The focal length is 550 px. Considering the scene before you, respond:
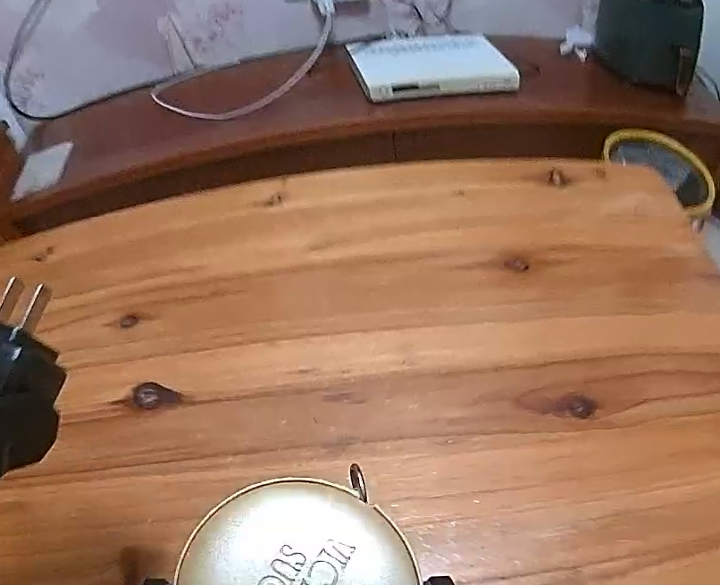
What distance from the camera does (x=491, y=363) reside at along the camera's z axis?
1.043ft

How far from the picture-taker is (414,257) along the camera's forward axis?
0.378m

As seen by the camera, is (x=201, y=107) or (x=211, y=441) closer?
(x=211, y=441)

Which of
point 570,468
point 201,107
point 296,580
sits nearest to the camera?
point 296,580

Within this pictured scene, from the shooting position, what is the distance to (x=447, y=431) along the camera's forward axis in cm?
29.0

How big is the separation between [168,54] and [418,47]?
59.2 cm

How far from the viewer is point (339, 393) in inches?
12.21

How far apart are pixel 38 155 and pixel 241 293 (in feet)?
3.581

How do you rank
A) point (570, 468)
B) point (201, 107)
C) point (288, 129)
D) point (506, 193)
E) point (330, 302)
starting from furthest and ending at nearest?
point (201, 107), point (288, 129), point (506, 193), point (330, 302), point (570, 468)

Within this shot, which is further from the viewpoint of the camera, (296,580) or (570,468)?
(570,468)

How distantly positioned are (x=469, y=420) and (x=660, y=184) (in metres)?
0.306

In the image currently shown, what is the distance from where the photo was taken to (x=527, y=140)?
112.1 cm

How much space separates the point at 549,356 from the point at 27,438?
0.938 feet

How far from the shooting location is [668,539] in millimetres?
241

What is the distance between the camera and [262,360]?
1.079ft

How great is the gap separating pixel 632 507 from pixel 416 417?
131 millimetres

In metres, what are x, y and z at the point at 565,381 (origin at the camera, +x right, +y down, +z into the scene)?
(0.122, 0.047, 0.308)

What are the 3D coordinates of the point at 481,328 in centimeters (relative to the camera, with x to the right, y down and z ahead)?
(7.4, 2.0, 33.6)

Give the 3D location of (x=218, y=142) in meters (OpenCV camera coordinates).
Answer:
(-0.264, -0.305, 1.035)

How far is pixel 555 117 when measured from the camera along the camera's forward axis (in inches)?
42.01

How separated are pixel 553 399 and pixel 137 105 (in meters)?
1.232

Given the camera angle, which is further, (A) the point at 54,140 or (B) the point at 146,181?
(A) the point at 54,140

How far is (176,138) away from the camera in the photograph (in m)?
1.069
